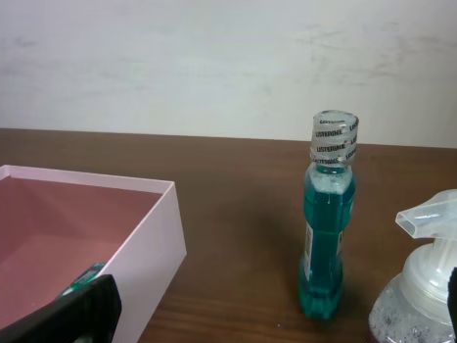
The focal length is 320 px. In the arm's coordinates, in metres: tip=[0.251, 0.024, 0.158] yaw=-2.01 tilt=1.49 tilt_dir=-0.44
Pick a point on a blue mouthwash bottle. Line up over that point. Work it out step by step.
Blue mouthwash bottle: at (329, 176)
Going straight down, the gripper lands: below the image
Error right in the image ≈ 0.038 m
Error up in the image ≈ 0.123 m
Image right, in the arm's axes = (cos(yaw), sin(yaw)) = (cos(-2.01), sin(-2.01)) = (-0.425, -0.905)
Image up, in the arm's axes = (-sin(yaw), cos(yaw)) = (0.905, -0.425)
Move = error right · image right + error up · image up = 0.038 · (-0.425, -0.905) + 0.123 · (0.905, -0.425) = (0.095, -0.087) m
Target = tip + move = (0.251, 0.024) + (0.095, -0.087) = (0.346, -0.063) m
Length of the move = √(0.095² + (-0.087)²) = 0.129 m
Lined up to begin with (within 0.02 m)? 0.129 ≥ 0.02, so no
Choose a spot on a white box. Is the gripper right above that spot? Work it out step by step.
White box: at (53, 220)
Going straight down, the gripper lands: below the image
Error right in the image ≈ -0.250 m
Error up in the image ≈ 0.221 m
Image right, in the arm's axes = (cos(yaw), sin(yaw)) = (cos(-2.01), sin(-2.01)) = (-0.425, -0.905)
Image up, in the arm's axes = (-sin(yaw), cos(yaw)) = (0.905, -0.425)
Move = error right · image right + error up · image up = -0.250 · (-0.425, -0.905) + 0.221 · (0.905, -0.425) = (0.306, 0.132) m
Target = tip + move = (0.251, 0.024) + (0.306, 0.132) = (0.557, 0.156) m
Length of the move = √(0.306² + 0.132²) = 0.333 m
Lined up (within 0.02 m)? 0.333 ≥ 0.02, so no
